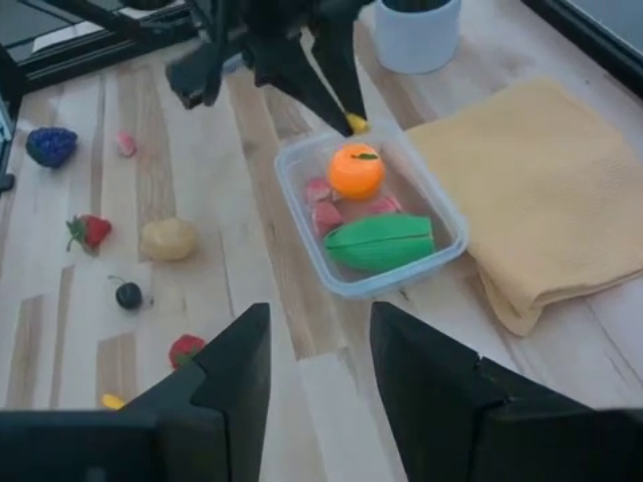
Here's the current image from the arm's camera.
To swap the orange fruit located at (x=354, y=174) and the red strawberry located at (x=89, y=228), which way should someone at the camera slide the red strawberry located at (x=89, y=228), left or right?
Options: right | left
right
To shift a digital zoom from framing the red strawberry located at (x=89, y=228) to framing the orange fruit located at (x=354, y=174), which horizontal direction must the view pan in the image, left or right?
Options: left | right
right
